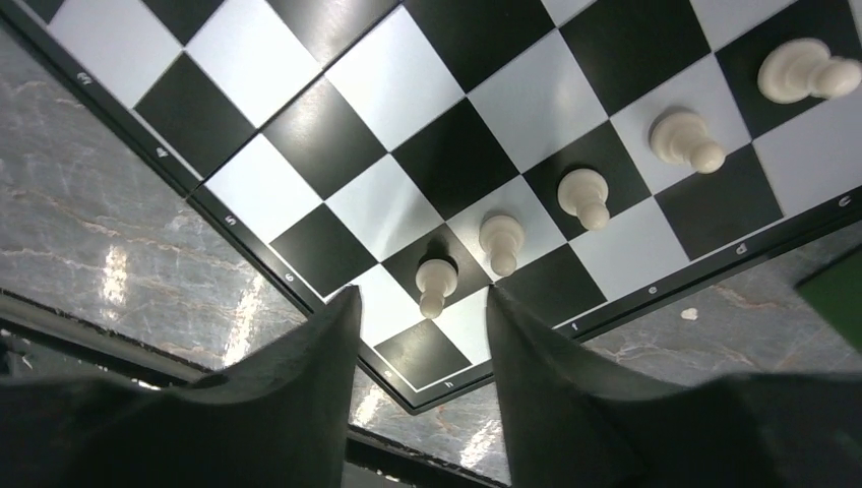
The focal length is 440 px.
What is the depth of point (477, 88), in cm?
13.4
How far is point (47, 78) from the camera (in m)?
0.164
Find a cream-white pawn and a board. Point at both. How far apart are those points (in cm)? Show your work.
Cream-white pawn: at (581, 190), depth: about 13.8 cm
Board: at (351, 124), depth: about 14.4 cm
Gap across the image: about 7.7 cm
Depth gap = 14.4 - 13.8 = 0.6 cm
Total distance = sqrt(gap across the image^2 + depth gap^2) = sqrt(7.7^2 + 0.6^2) = 7.7 cm
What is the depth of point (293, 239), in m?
0.169
